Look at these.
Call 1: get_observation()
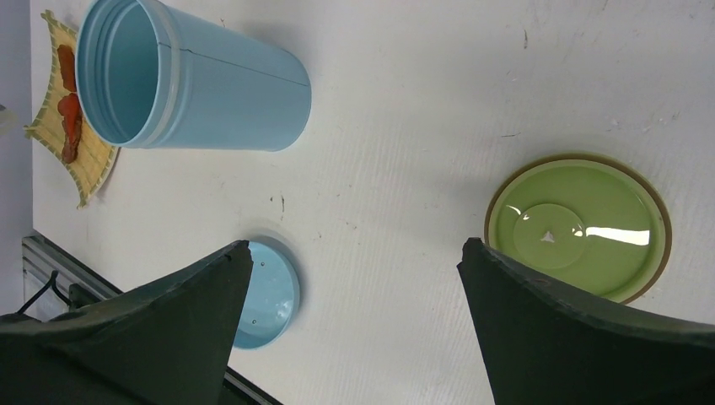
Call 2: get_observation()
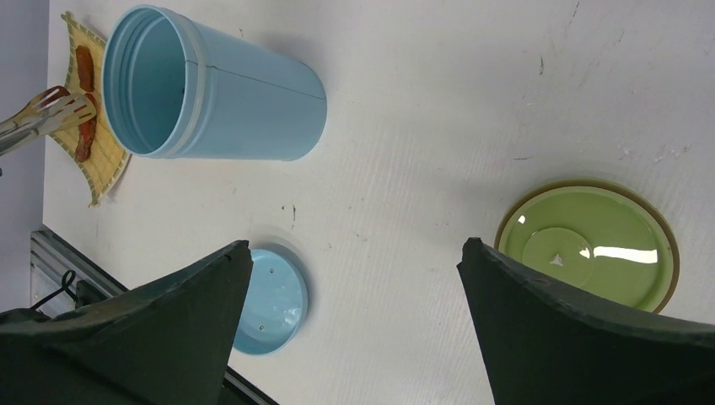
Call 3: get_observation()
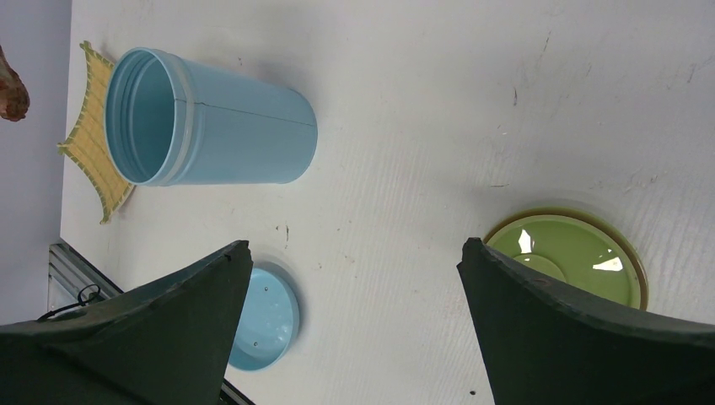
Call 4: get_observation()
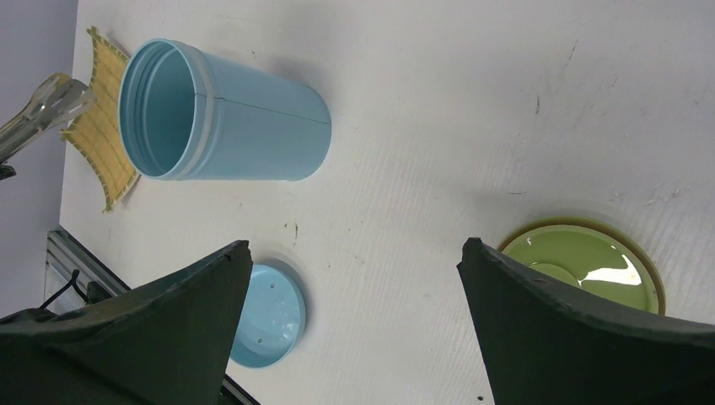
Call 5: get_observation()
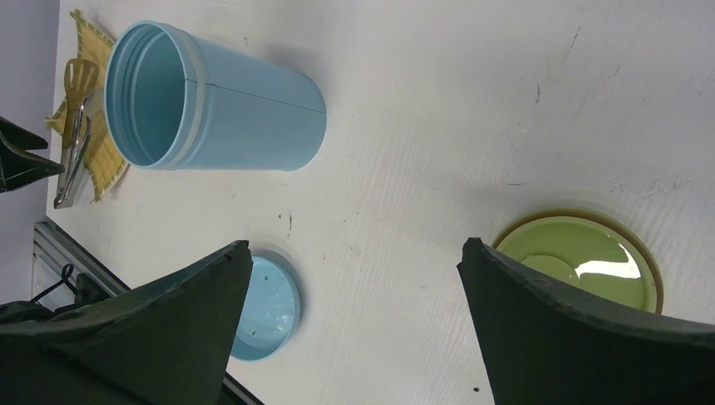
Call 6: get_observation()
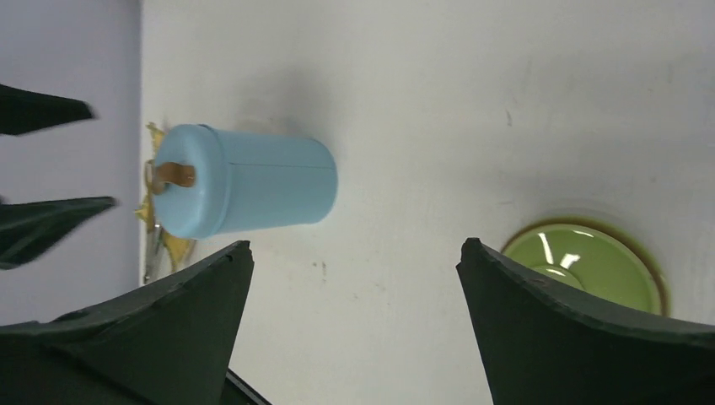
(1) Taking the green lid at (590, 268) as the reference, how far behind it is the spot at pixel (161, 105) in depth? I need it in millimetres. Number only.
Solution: 480
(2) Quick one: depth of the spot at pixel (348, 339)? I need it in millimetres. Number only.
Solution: 422
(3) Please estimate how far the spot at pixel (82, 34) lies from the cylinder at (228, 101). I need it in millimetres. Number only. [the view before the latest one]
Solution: 498
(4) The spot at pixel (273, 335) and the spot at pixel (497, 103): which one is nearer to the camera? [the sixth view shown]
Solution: spot at pixel (497, 103)
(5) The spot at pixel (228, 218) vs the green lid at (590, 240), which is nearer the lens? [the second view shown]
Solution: green lid at (590, 240)
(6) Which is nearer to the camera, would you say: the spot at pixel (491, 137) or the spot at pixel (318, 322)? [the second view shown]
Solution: spot at pixel (491, 137)
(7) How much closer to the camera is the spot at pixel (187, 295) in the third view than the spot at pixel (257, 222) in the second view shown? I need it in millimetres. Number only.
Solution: 329
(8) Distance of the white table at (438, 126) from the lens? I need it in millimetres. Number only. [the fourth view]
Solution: 314
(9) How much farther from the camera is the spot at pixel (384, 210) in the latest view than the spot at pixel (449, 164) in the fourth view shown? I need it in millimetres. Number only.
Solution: 70
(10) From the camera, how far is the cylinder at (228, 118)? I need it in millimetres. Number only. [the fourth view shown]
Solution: 263
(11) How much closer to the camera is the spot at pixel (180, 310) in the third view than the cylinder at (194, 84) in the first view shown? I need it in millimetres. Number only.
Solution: 152
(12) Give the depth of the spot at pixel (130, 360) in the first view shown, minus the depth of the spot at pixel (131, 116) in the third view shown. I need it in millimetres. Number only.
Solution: -246
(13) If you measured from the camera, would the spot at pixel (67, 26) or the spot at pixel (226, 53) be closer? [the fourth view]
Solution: spot at pixel (226, 53)
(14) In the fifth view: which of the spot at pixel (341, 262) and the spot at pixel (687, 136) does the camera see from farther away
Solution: spot at pixel (341, 262)
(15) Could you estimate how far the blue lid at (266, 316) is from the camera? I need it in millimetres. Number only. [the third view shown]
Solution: 421
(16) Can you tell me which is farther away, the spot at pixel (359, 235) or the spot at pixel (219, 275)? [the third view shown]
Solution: spot at pixel (359, 235)
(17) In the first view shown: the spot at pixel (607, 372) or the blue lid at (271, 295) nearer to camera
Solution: spot at pixel (607, 372)
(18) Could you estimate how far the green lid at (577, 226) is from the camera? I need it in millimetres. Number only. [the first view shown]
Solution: 247
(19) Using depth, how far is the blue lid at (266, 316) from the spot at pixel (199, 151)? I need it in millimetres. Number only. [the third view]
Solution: 227
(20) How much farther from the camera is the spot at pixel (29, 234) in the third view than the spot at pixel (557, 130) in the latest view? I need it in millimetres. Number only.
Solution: 491
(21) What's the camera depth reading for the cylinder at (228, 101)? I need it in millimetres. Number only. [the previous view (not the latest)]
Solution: 258
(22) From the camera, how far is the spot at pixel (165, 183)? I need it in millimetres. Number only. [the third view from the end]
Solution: 536
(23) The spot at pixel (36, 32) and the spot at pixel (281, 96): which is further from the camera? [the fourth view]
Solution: spot at pixel (36, 32)
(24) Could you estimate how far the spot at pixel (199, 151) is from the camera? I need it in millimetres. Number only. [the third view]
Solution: 271
